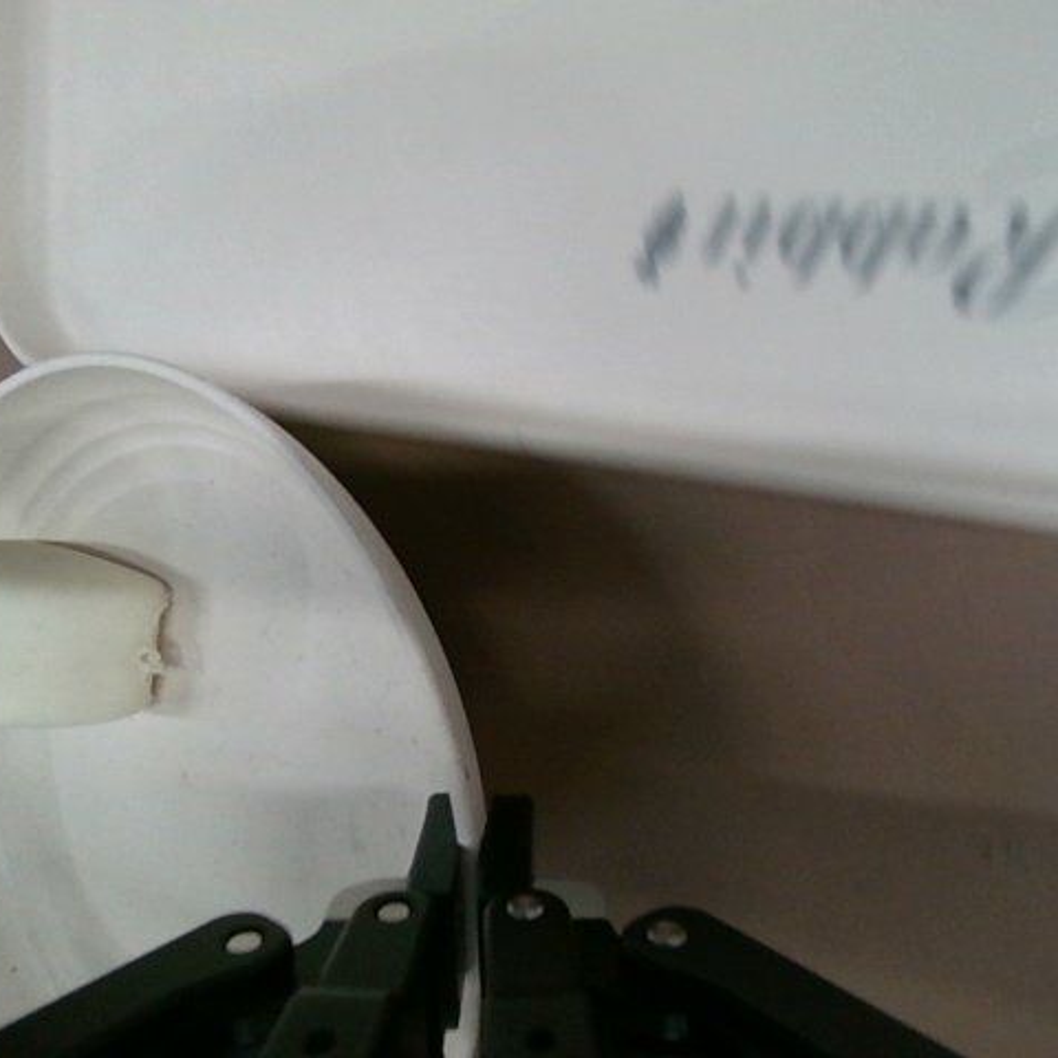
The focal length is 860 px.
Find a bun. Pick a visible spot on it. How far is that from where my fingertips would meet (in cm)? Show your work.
Where the fingertips would meet: at (480, 843), depth ~ 16.4 cm
Bun: at (38, 633), depth ~ 17.9 cm
Forward = object depth - fingertip depth = 17.9 - 16.4 = 1.5 cm
Right of the fingertips ~ -9.5 cm
Down from the fingertips ~ -3.8 cm
Total distance = sqrt(forward**2 + right**2 + down**2) = sqrt(1.5**2 + (-9.5)**2 + (-3.8)**2) = 10.3 cm
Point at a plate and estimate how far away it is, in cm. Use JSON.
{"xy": [243, 772], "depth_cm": 19.6}
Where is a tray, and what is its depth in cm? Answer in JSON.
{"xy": [486, 243], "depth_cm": 19.0}
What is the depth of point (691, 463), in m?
0.178
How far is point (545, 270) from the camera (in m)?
0.185
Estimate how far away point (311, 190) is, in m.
0.207
